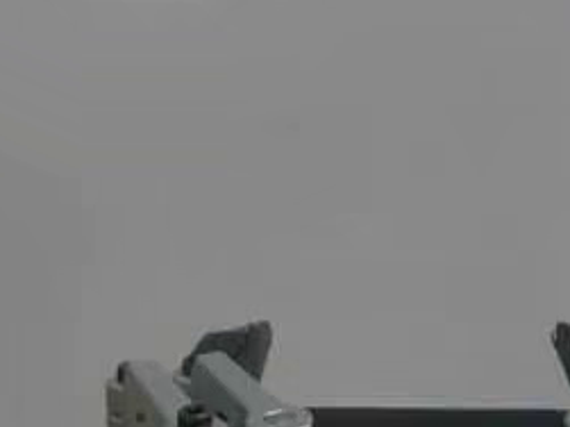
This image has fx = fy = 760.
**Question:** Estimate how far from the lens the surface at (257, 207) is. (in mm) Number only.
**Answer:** 566

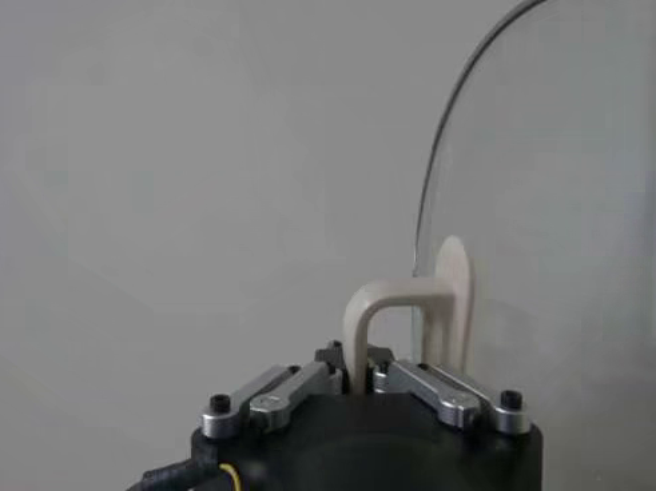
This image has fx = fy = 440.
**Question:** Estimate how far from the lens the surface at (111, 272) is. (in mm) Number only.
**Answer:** 652

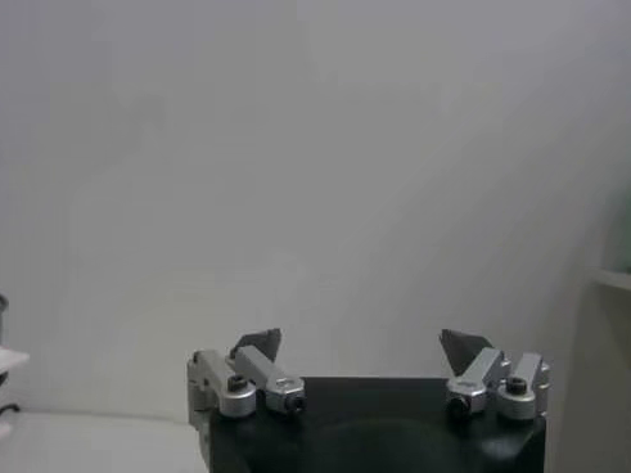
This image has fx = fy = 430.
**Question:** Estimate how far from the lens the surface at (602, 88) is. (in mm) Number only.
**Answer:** 591

